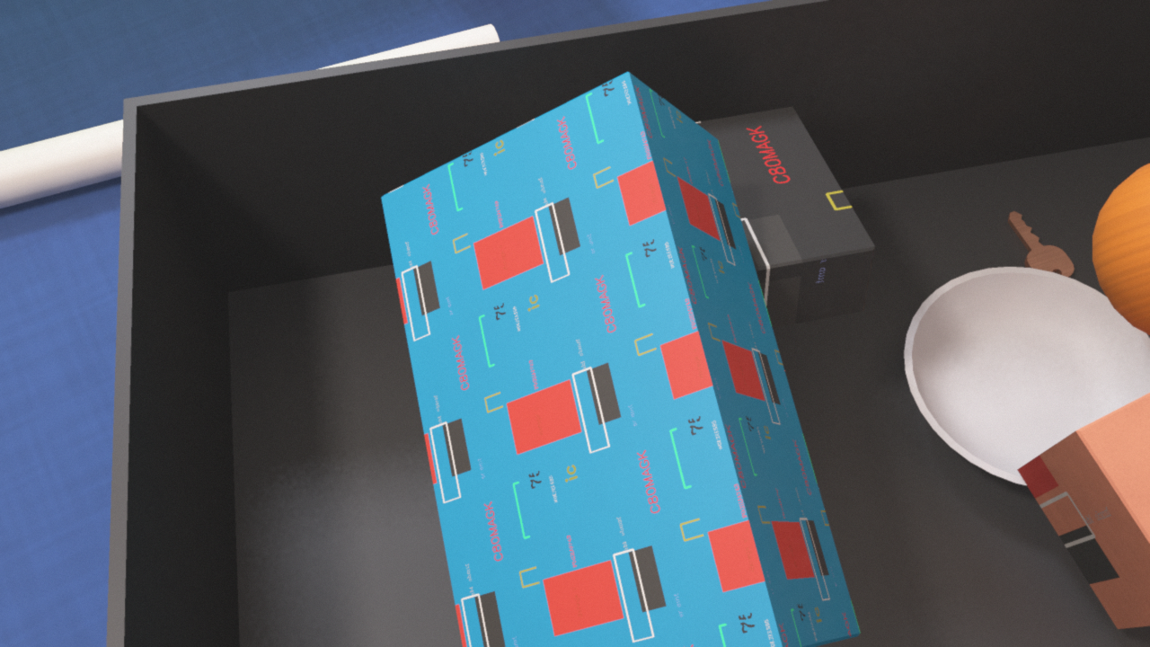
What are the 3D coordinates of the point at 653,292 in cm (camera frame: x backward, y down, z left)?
(-30.5, -0.8, -2.1)

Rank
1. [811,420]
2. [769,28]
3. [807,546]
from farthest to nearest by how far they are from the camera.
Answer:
[811,420] > [769,28] > [807,546]

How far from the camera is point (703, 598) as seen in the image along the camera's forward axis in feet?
0.931

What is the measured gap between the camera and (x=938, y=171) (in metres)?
0.528

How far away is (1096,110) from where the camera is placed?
51.3cm

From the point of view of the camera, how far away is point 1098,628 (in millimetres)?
411

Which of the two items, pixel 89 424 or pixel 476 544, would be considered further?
pixel 89 424

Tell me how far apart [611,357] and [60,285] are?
1.030 feet

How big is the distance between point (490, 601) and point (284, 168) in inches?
8.21

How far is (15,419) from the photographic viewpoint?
18.54 inches

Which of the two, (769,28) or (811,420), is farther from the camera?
(811,420)

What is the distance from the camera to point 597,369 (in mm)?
310

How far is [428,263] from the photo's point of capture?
1.138 feet

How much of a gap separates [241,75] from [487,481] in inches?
13.41

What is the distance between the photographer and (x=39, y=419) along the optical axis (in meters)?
0.471

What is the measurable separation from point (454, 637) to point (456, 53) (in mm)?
214

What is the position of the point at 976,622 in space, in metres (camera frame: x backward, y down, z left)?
(-0.413, 0.109, -0.147)
